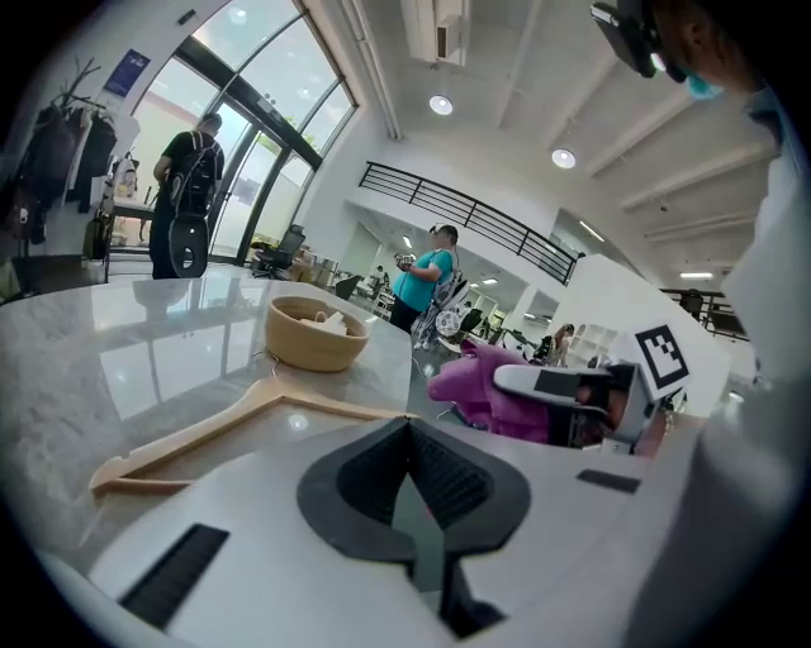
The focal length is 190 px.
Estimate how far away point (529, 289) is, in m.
4.30
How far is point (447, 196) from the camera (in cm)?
426.1
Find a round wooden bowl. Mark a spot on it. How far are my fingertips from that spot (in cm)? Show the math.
Where the fingertips would meet: pixel (417, 411), depth ≈ 11.0 cm
Round wooden bowl: pixel (316, 332), depth ≈ 31.4 cm
Ahead = object depth - fingertip depth = 31.4 - 11.0 = 20.4 cm
Right of the fingertips ≈ -16.1 cm
Down from the fingertips ≈ -3.9 cm
Distance = √(ahead² + right² + down²) = √(20.4² + (-16.1)² + (-3.9)²) = 26.3 cm
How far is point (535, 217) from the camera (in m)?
4.09
